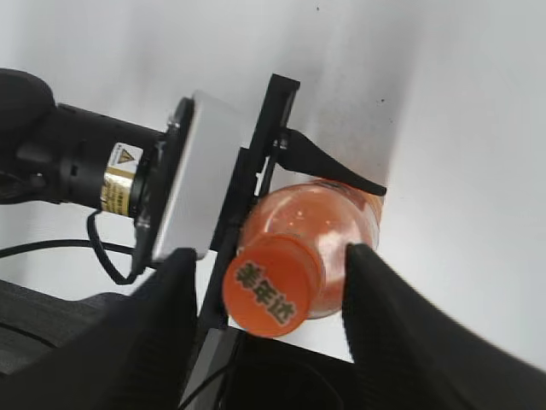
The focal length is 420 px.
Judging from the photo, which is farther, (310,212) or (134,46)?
(134,46)

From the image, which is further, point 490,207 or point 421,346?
point 490,207

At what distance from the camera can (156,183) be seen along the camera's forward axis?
0.179 m

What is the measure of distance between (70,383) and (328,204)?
0.127 meters

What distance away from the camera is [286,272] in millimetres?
129

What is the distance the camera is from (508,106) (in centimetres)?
32.3

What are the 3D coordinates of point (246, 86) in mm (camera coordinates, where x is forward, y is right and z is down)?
(373, -25, -92)

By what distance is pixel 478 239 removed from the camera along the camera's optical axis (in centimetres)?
34.2

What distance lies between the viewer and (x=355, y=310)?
4.17 inches

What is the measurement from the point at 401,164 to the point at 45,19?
36.5 cm

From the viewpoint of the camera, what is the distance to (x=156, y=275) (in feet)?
0.323

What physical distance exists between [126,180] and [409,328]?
189 mm

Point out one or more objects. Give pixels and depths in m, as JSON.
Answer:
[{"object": "cap", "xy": [271, 286], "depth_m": 0.130}]

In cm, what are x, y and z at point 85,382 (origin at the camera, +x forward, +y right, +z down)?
(6.2, -2.8, 2.8)

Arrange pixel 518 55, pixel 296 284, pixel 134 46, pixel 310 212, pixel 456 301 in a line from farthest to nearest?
pixel 134 46 > pixel 456 301 > pixel 518 55 > pixel 310 212 > pixel 296 284

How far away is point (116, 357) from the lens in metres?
0.069

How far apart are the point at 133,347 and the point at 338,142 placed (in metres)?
0.306

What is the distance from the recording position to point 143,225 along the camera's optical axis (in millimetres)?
177
